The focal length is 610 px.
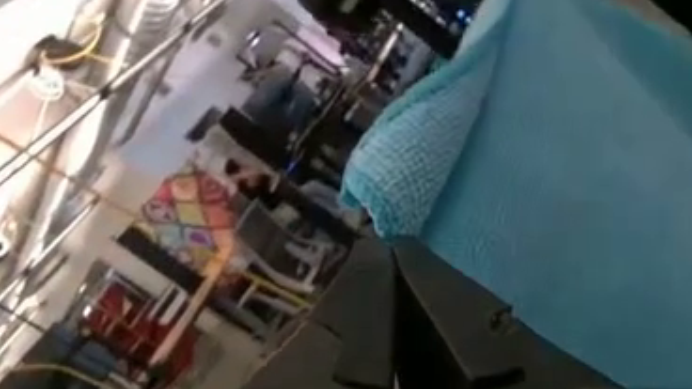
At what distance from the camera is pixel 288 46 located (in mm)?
4955

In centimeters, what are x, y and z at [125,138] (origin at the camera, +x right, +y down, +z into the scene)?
(-183.9, -47.4, 505.1)

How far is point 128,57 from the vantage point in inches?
198.86

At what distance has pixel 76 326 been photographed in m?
4.06

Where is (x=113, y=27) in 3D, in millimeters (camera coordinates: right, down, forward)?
(-1919, -1385, 4944)

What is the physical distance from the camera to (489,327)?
0.225 ft

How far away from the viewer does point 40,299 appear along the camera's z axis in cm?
455.6

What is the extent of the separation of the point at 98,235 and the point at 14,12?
5.887 feet

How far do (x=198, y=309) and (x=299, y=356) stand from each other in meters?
4.03

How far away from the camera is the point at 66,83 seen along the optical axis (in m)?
4.80

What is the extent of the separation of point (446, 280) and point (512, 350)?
19 millimetres

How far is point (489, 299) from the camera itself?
0.249 ft

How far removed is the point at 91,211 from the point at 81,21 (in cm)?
151.5

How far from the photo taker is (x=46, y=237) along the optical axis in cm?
484.0

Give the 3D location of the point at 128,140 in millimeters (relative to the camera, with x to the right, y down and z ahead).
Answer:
(-1792, -454, 5009)

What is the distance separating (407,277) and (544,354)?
25 mm

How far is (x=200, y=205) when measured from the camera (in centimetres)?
412.9

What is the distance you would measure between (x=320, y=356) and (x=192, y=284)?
409.3cm
